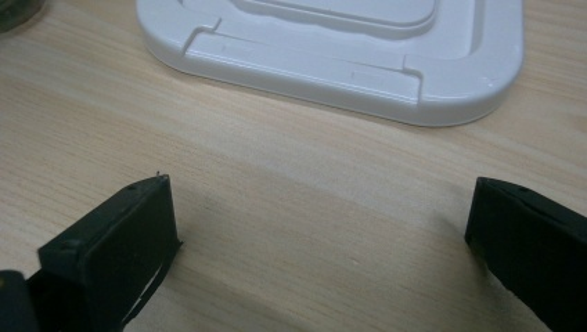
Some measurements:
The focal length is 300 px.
Prompt: Pixel column 399, row 204 is how far from the lid at column 332, row 42? Reply in plain English.
Response: ~0.074 m

Prompt: Is it more than 0.27 m from the camera to pixel column 565, row 141? True or false?
Response: False.

Prompt: Tell which is farther away: pixel column 350, row 215 or the lid at column 332, row 42. Reply in plain English.
Response: The farther one is the lid at column 332, row 42.

Prompt: Camera-to-pixel column 380, row 208 range? Reply in plain English.
Response: Looks like 0.101 m.

Prompt: Please compute the straight-line distance between pixel column 350, row 215 and pixel column 367, row 284. Reply in plain English.
Response: approx 0.022 m

Prompt: Need the closer of pixel column 507, row 80 and pixel column 367, row 284 to the camera. Reply in plain English.
Response: Pixel column 367, row 284, it seems.

Prompt: How far is pixel column 380, row 208 away from pixel column 507, row 80? Reply in plain English.
Response: Around 0.069 m.

